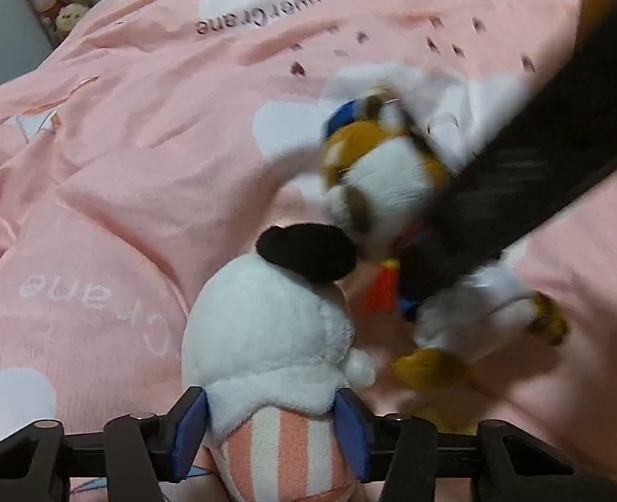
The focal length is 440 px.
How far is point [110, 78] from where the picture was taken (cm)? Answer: Roughly 38.5 cm
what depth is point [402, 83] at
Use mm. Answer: Roughly 293 mm
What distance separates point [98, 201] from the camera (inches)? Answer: Roughly 9.7 in
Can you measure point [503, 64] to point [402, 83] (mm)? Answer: Roughly 91 mm
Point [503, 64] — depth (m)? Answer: Roughly 0.302 m
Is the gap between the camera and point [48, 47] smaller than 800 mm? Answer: No
